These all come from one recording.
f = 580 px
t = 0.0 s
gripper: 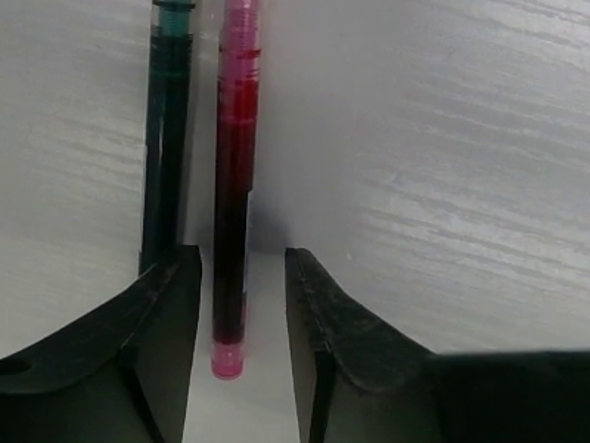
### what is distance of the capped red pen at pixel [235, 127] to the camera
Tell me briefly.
I'd say 13.6 cm.

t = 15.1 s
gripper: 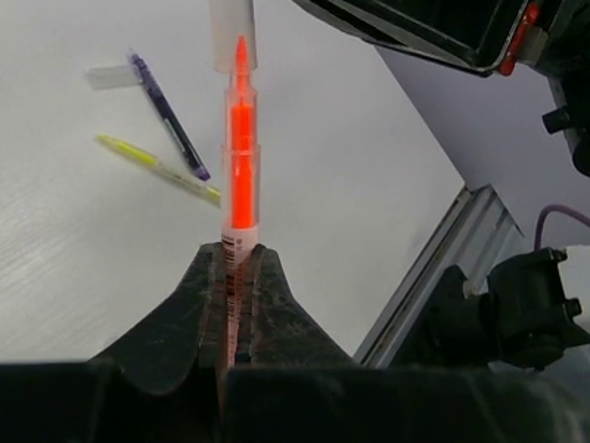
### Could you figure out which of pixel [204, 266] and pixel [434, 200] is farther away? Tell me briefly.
Farther: pixel [434, 200]

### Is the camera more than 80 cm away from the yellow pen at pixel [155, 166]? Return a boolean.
False

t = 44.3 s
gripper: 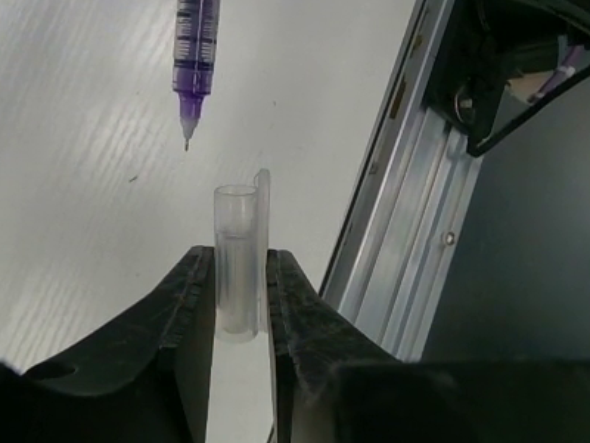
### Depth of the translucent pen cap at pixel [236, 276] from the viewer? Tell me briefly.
Estimated at 14.6 cm.

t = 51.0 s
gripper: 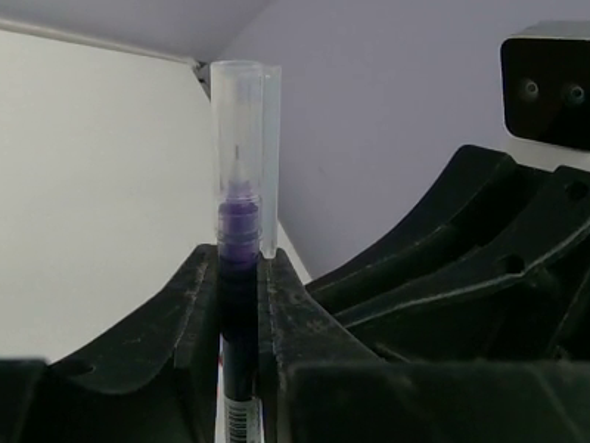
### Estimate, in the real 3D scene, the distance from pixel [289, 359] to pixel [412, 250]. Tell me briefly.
Estimated: 11.8 cm.

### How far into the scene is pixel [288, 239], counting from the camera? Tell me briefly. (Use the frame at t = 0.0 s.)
Roughly 15.4 cm from the viewpoint.

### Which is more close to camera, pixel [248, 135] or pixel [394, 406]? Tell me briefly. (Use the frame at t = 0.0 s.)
Pixel [394, 406] is nearer the lens.

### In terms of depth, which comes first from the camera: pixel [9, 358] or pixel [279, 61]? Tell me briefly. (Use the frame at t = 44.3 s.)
It looks like pixel [9, 358] is nearer.

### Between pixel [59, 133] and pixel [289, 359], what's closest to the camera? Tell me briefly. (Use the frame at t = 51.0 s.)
Pixel [289, 359] is in front.

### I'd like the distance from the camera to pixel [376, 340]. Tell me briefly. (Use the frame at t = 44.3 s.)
40.5 cm.

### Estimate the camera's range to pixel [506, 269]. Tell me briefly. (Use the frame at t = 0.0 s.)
Somewhere near 15.8 cm.

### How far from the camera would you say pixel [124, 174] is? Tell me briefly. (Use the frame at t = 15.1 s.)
I'd say 40.4 cm.

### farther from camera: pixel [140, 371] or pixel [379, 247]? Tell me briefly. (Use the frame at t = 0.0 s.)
Pixel [379, 247] is the more distant one.

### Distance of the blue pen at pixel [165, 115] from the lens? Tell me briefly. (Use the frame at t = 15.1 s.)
44.7 cm.

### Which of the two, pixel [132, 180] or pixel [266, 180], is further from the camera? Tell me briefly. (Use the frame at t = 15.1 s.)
My answer is pixel [266, 180].

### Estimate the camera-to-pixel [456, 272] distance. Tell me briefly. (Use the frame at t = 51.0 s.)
About 17.2 cm from the camera.

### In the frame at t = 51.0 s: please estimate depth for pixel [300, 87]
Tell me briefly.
84.4 cm from the camera.

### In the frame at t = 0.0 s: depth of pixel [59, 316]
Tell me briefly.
16.6 cm or so.

